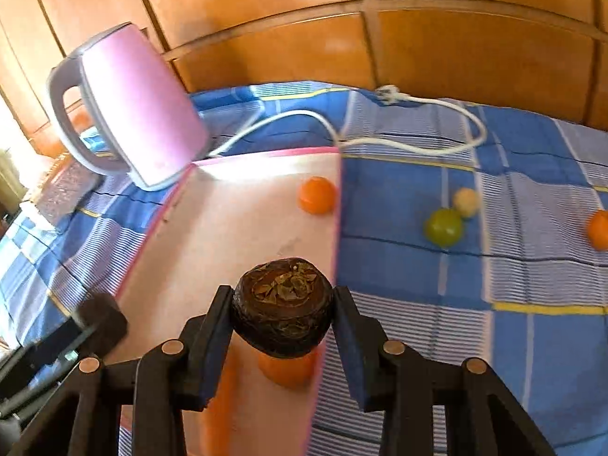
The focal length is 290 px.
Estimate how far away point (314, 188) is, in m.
0.259
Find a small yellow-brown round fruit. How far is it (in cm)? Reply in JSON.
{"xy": [465, 202], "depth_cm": 21.9}
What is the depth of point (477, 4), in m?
0.240
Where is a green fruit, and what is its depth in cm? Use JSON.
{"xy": [445, 223], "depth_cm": 20.1}
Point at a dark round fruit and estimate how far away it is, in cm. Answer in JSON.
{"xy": [282, 301], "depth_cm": 10.5}
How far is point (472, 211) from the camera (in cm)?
21.7
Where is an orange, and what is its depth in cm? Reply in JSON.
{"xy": [317, 194], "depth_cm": 25.7}
